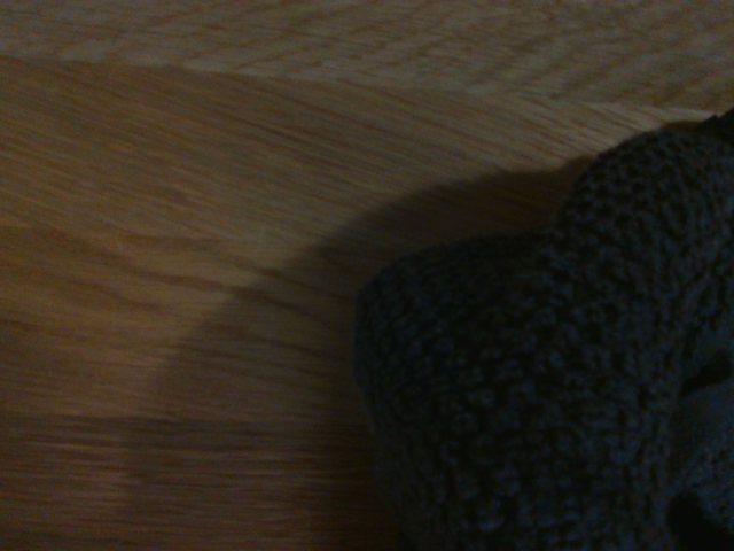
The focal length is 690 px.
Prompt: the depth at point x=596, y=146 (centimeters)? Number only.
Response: 21.2

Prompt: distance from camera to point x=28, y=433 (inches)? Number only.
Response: 7.2

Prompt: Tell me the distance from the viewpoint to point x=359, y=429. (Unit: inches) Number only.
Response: 7.5

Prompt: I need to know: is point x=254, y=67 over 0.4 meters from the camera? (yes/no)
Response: no

